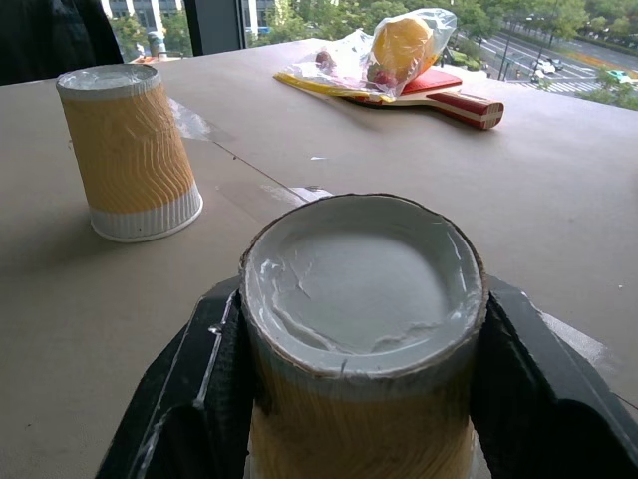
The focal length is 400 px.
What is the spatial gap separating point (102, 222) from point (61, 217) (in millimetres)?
49

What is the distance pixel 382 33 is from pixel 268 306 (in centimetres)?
44.0

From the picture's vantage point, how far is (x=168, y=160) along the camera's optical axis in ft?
0.733

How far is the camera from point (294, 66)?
20.93 inches

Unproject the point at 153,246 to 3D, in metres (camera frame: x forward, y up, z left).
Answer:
(0.229, -0.004, 0.092)

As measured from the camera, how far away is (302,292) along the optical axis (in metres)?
0.079

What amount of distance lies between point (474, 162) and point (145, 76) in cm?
24.2

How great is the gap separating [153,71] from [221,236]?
99 mm

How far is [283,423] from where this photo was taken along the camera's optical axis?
0.074 m

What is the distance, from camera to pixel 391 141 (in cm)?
35.4

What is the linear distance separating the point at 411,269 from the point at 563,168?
0.953 feet

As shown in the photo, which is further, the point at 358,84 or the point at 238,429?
the point at 358,84

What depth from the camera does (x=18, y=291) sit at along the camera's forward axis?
20.0 centimetres

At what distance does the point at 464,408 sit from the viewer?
2.96 inches

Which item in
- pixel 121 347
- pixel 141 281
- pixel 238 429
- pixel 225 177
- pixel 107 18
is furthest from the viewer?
pixel 107 18

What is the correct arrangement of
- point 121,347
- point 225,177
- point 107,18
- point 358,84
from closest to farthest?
1. point 121,347
2. point 225,177
3. point 358,84
4. point 107,18

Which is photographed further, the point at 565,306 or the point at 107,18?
the point at 107,18

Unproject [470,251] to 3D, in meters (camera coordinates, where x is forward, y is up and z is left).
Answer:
(0.080, -0.002, -0.032)

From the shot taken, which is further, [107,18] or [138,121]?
[107,18]

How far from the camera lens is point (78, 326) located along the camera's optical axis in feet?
0.589

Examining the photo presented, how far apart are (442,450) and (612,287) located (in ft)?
0.558

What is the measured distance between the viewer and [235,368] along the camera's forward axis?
7.3 cm

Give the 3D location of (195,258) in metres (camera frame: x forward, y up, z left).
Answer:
(0.219, -0.010, 0.064)
